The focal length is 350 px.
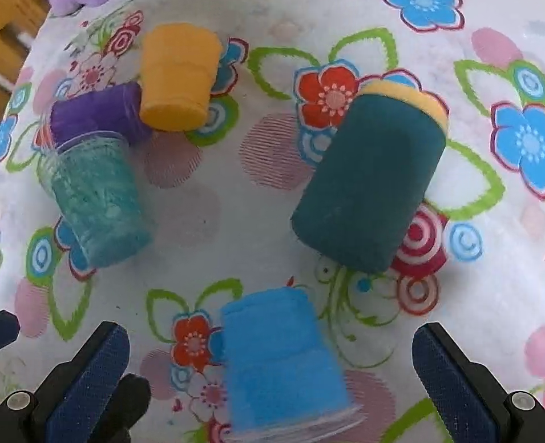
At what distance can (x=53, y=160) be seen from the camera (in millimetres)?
219

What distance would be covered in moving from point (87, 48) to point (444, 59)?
400mm

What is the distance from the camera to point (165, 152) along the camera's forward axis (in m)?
0.281

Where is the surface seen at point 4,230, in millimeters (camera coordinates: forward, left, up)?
(306, 296, -9)

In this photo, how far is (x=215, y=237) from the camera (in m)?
0.250

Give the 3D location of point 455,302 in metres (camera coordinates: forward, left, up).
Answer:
(0.202, -0.119, -0.052)

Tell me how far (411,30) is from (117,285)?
334 millimetres

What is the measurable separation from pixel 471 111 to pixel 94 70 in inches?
15.15

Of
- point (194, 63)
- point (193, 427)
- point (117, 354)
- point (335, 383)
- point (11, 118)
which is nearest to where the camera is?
point (117, 354)

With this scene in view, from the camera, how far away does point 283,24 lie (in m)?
0.297

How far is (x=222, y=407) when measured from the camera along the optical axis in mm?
215

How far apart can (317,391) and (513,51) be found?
12.82 inches

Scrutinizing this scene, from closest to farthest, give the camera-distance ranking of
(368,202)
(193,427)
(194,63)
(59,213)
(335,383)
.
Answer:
(335,383), (368,202), (193,427), (194,63), (59,213)

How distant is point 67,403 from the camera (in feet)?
0.223

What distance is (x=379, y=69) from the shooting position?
0.261m

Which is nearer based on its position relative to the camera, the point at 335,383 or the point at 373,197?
the point at 335,383

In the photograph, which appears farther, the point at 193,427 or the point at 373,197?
the point at 193,427

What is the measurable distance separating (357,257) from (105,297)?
198 millimetres

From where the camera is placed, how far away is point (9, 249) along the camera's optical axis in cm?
29.6

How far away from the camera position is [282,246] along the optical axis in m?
0.238

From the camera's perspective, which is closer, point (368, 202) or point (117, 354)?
point (117, 354)

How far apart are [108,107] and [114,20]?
220 millimetres

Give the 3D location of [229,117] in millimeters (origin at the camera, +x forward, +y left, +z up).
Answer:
(276, 35, 84)
